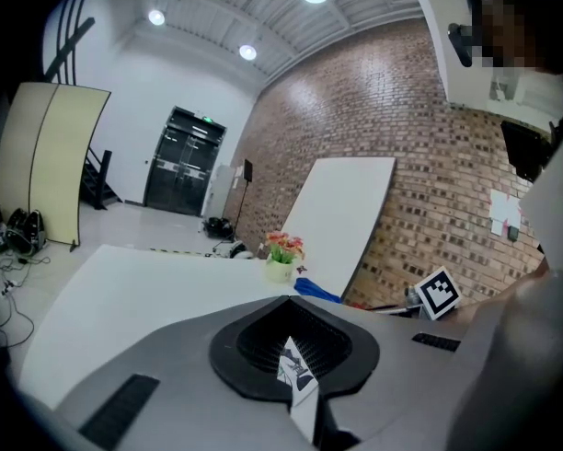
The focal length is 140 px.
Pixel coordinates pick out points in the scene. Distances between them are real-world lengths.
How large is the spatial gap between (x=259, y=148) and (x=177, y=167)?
2917mm

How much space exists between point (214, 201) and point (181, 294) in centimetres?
405.6

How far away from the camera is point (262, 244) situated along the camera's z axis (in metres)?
2.207

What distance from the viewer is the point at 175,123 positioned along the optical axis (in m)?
3.186

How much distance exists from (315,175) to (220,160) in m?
4.201

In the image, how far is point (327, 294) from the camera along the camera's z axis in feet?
1.526

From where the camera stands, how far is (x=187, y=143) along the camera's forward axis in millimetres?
3635

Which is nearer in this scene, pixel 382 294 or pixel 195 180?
pixel 382 294

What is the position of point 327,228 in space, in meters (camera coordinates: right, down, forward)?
(0.389, 0.027, 1.153)

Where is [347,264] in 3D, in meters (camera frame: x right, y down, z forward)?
(0.470, 0.281, 0.917)

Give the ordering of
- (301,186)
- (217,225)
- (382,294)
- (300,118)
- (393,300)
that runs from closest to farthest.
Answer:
(393,300) → (382,294) → (301,186) → (300,118) → (217,225)

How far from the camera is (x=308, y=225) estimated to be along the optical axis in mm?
1304

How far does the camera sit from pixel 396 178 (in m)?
0.940

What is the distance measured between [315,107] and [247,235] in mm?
2570

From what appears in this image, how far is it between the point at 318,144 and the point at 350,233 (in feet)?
4.374

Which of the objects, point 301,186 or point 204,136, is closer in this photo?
point 301,186

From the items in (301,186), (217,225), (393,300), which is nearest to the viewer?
(393,300)

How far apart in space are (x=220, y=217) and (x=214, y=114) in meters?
3.526

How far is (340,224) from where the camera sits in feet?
3.534

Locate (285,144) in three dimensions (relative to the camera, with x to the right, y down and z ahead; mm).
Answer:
(64, -1427, 2240)

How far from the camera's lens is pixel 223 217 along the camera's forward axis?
403.7cm

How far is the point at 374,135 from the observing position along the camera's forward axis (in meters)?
1.102

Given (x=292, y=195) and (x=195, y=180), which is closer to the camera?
(x=292, y=195)
